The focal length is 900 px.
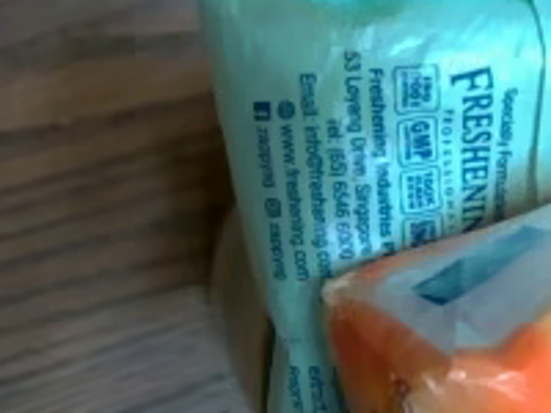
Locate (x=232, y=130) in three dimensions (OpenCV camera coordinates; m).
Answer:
(-0.003, -0.007, 0.084)

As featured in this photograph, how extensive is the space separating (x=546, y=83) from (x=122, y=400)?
13.8 centimetres

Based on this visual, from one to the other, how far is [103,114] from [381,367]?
0.127 metres

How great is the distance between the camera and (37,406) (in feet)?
0.630

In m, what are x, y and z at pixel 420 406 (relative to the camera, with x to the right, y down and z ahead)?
(0.010, 0.014, 0.062)

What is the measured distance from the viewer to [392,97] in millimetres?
79

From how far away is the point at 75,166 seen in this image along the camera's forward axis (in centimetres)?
18.5

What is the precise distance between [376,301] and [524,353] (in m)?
0.014

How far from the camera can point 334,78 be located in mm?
79

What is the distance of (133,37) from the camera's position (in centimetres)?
18.3

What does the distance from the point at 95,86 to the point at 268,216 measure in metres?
0.106

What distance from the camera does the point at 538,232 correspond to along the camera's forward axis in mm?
76

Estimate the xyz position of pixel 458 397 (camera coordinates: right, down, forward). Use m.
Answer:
(0.013, 0.014, 0.062)

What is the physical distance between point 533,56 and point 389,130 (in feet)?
0.048

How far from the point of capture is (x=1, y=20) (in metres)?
0.178

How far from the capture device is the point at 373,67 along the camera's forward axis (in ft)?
0.258

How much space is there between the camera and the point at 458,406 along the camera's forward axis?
0.062m
